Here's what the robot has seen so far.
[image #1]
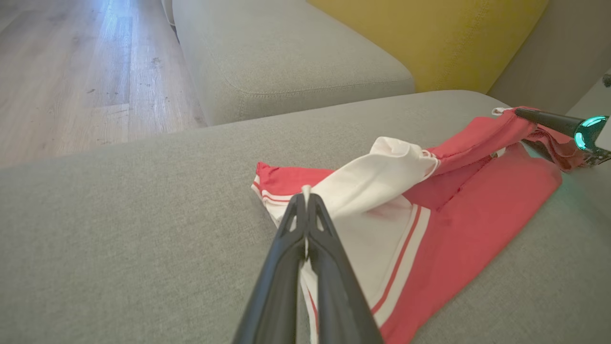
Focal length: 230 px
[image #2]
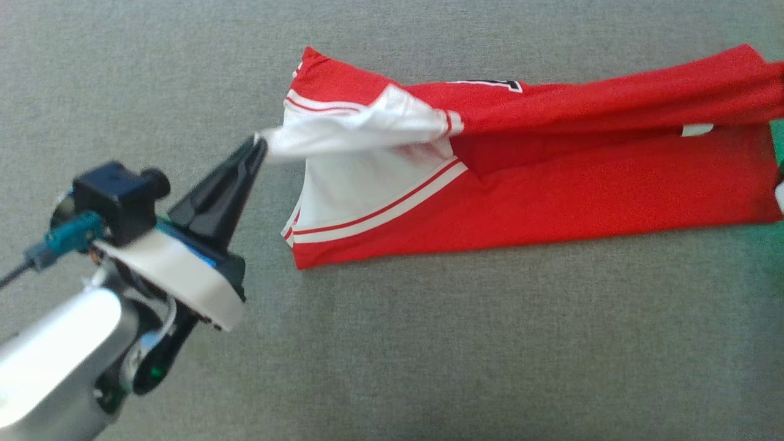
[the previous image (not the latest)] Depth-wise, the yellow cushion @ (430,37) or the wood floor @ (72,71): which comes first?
yellow cushion
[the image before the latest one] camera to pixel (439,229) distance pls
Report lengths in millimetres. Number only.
226
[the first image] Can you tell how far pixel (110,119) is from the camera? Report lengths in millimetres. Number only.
841
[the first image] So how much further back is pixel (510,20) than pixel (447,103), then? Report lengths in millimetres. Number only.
107
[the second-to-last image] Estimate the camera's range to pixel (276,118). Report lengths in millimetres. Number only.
352
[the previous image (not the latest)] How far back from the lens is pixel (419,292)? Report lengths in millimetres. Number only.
185
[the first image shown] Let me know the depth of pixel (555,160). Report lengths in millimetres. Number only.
352
